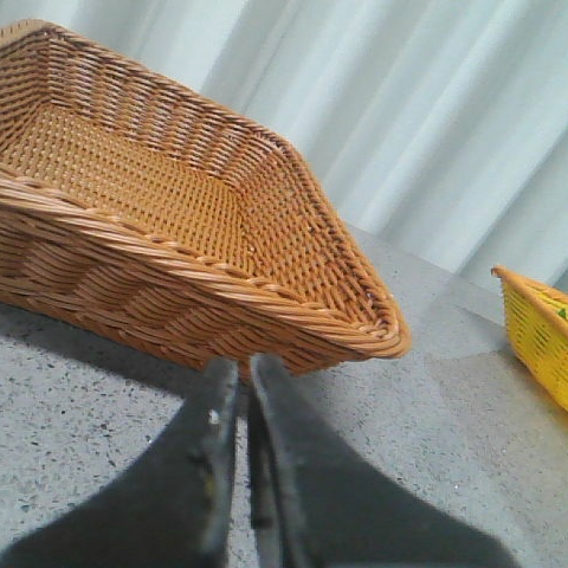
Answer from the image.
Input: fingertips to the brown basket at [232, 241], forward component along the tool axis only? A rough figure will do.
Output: Looks like 0.28m.
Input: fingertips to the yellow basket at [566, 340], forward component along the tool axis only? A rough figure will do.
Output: Looks like 0.31m.
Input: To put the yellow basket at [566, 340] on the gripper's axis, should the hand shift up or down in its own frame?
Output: The gripper should go down.
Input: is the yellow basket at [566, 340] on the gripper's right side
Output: Yes
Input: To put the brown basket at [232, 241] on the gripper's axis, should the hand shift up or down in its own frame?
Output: The gripper should go down.
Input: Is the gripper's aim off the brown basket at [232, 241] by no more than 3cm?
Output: No
